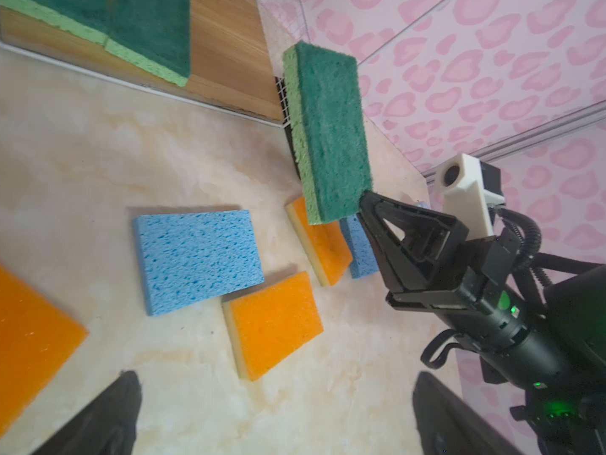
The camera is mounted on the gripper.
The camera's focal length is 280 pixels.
Gust hitting the blue sponge at (198,256) on its centre-facing side: would it move left or right in the photo? left
Compared with the blue sponge at (198,256), which side edge of the frame is the green sponge at (320,71) farther from, left or right? left
